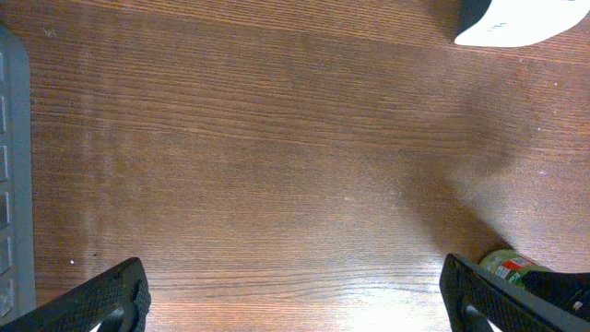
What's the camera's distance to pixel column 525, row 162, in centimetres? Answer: 33.2
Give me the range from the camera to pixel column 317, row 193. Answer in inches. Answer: 12.1
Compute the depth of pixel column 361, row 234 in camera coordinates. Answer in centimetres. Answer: 32.1
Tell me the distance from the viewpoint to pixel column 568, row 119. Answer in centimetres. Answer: 33.0
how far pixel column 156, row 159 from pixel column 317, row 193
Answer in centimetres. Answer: 16.0
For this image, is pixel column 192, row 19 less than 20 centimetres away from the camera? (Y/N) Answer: N.
